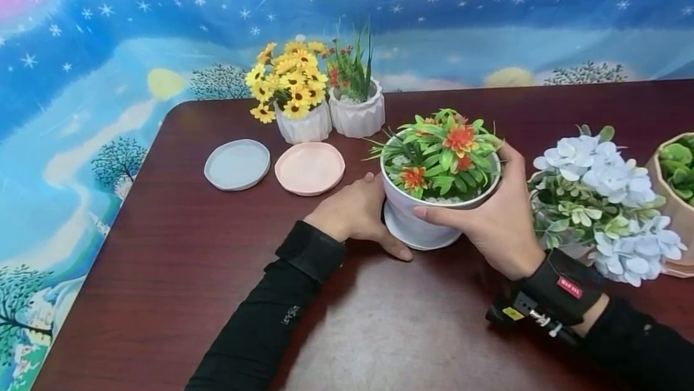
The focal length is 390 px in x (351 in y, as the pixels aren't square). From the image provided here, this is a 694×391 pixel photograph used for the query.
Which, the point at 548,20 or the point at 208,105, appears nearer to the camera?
the point at 548,20

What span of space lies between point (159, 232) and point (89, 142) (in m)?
0.183

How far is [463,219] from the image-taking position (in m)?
0.395

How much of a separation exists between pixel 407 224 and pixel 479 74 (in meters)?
0.341

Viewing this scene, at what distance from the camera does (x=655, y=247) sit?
0.365 meters

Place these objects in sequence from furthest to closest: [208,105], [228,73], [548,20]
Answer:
[208,105], [228,73], [548,20]

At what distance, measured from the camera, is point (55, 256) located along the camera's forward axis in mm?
473

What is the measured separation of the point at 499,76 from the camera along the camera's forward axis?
671 mm

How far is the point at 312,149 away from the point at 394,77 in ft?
0.692

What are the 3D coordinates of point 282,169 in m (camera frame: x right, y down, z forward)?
(-0.102, -0.046, 0.609)

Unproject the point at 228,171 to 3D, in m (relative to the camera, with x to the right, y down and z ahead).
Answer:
(-0.188, -0.042, 0.607)

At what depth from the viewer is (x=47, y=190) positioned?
44.6 centimetres

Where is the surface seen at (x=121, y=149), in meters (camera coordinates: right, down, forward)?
(-0.374, -0.085, 0.618)

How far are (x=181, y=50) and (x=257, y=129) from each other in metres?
0.205

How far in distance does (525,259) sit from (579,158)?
4.55 inches

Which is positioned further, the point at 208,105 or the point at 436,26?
the point at 208,105

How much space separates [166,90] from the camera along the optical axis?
68.0cm

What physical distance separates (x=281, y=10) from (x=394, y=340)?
52.7cm

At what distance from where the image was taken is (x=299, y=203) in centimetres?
57.8

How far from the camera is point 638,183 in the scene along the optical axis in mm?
366

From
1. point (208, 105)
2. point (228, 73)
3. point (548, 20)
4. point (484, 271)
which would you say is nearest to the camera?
point (484, 271)

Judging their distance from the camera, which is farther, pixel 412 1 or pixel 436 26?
pixel 436 26

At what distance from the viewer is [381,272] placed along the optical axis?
0.513 metres
